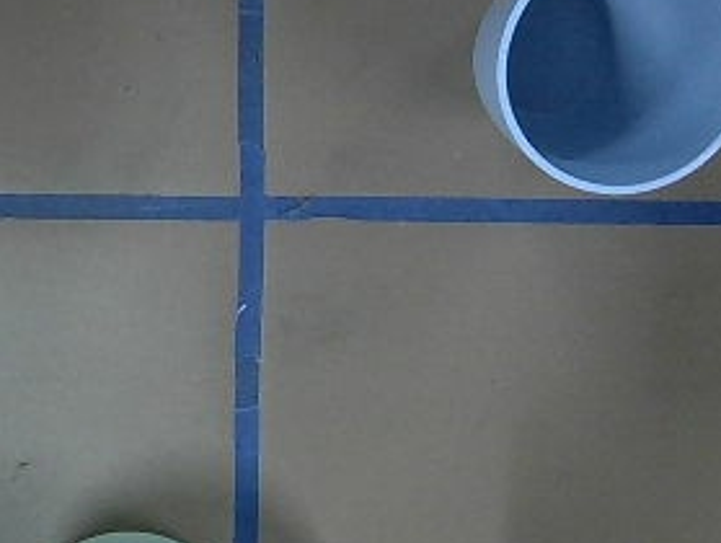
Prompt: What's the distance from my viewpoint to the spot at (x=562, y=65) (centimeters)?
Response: Around 47.0 cm

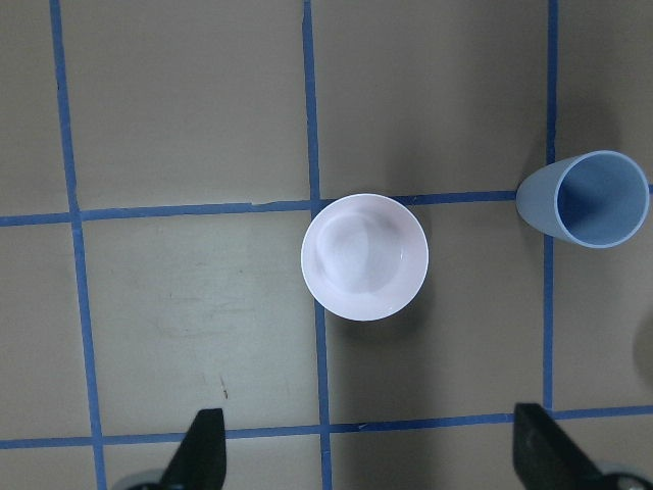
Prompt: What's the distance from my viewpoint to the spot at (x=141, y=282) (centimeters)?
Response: Around 48.0 cm

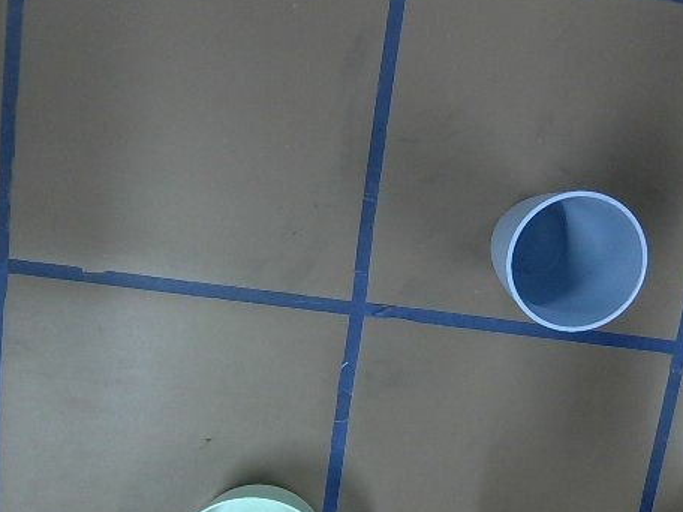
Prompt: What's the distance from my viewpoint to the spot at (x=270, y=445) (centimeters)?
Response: Around 50.0 cm

